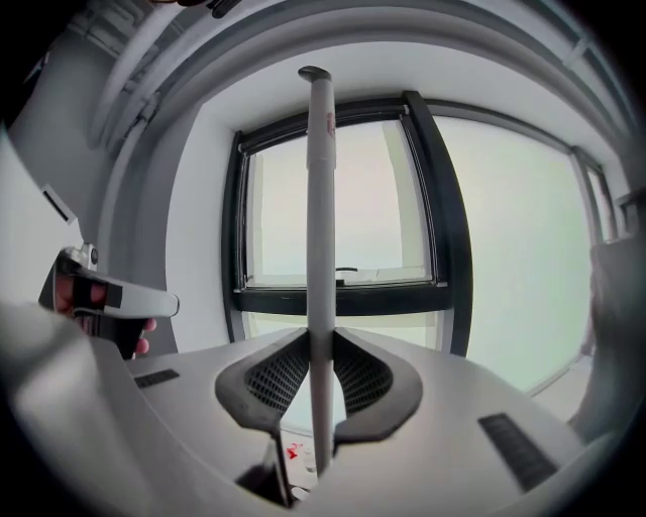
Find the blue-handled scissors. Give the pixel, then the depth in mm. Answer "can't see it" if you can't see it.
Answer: can't see it
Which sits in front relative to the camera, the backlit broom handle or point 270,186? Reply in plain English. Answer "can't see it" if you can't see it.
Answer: Going with the backlit broom handle.
